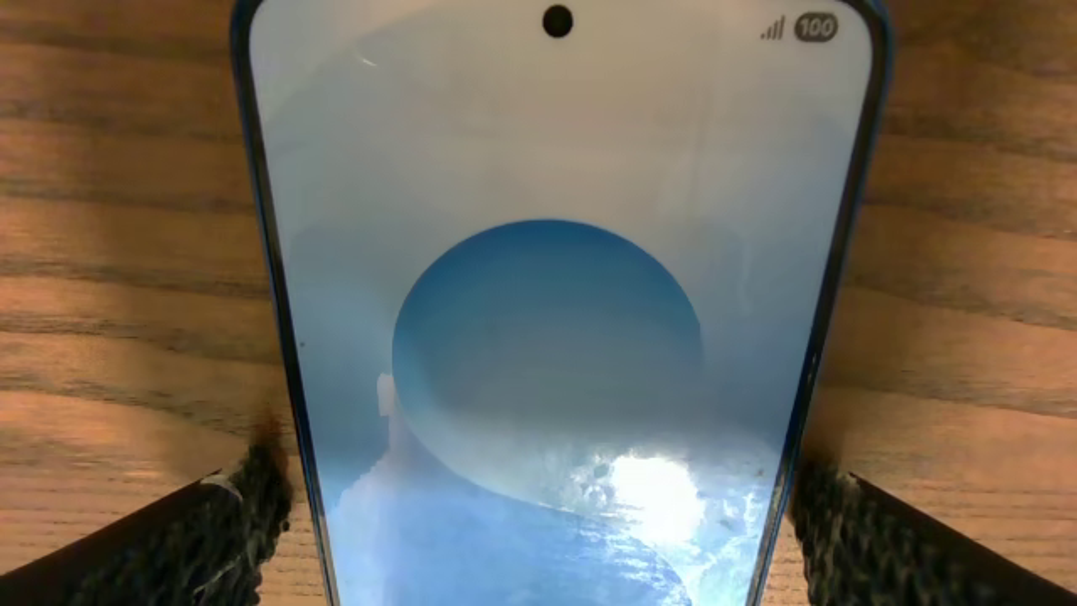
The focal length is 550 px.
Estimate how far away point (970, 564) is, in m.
0.063
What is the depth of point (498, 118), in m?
0.064
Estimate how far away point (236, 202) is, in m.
0.077
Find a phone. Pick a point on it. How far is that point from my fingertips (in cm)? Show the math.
Where the fingertips would meet: pixel (537, 497), depth ≈ 9.5 cm
Phone: pixel (559, 174), depth ≈ 6.6 cm
Ahead = object depth - fingertip depth = 6.6 - 9.5 = -2.9 cm
Right of the fingertips ≈ 0.3 cm
Down from the fingertips ≈ -4.9 cm
Straight-line distance = sqrt(ahead^2 + right^2 + down^2) = sqrt((-2.9)^2 + 0.3^2 + (-4.9)^2) = 5.7 cm
